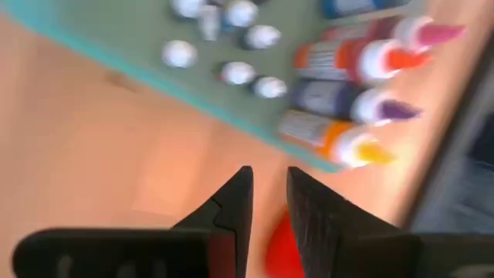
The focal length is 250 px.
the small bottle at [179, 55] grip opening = 1 inch
